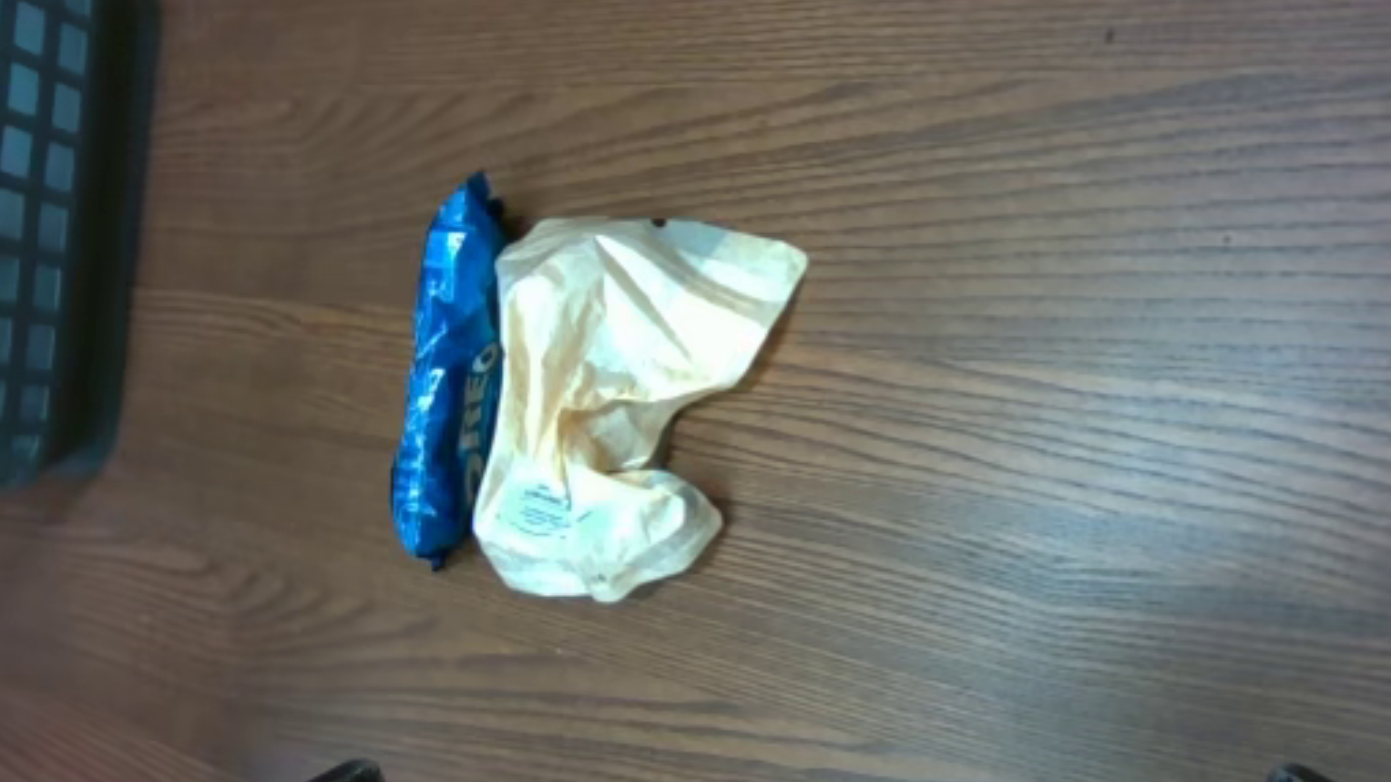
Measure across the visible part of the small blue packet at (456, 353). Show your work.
Actual size ≈ 18.9 cm
Endpoints: (430, 561), (479, 173)
Size in pixels = √((479 − 430)² + (561 − 173)²) = 391 px
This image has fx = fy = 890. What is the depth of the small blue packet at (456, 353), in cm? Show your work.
Depth = focal length × actual size / size in pixels = 890 × 18.9 / 391 = 43.0 cm
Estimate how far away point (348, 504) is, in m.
0.498
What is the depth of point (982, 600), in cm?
36.0
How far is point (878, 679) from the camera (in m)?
0.375
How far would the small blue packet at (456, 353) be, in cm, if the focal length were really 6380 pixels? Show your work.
Depth = focal length × actual size / size in pixels = 6380 × 18.9 / 391 = 308.4 cm
